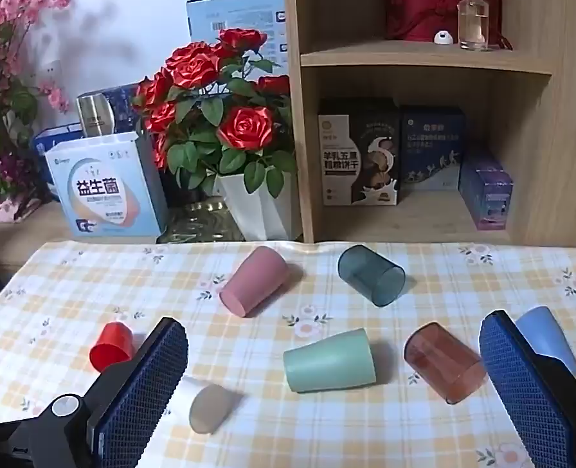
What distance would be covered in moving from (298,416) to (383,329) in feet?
0.613

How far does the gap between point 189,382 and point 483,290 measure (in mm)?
470

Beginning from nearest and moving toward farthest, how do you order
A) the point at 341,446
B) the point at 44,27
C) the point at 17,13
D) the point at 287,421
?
the point at 341,446, the point at 287,421, the point at 17,13, the point at 44,27

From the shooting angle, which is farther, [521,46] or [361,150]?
[361,150]

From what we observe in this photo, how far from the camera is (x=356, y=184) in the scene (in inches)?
34.93

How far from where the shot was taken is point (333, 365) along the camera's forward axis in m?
0.453

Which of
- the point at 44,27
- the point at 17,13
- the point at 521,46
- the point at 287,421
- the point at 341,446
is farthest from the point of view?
the point at 44,27

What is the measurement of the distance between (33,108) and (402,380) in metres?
1.270

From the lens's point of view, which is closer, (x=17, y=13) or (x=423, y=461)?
(x=423, y=461)

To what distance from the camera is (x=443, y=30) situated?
0.644 meters

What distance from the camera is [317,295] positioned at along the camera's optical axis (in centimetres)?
64.0

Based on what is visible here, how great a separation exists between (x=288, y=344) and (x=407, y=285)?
22.3 cm

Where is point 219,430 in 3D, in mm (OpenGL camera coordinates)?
(-89, -241, -443)

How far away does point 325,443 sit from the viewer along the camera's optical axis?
1.365 ft

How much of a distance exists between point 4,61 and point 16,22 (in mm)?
131

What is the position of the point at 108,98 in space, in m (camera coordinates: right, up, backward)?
(-0.438, 0.316, -0.846)

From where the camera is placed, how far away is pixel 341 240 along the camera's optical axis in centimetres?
80.5

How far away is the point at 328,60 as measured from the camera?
1.817 ft

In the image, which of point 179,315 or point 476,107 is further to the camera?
point 476,107

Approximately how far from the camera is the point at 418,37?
2.239 feet

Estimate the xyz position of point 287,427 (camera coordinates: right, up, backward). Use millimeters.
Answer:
(-6, -233, -441)

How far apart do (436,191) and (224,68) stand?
0.611 metres

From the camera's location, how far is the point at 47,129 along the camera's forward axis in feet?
3.597
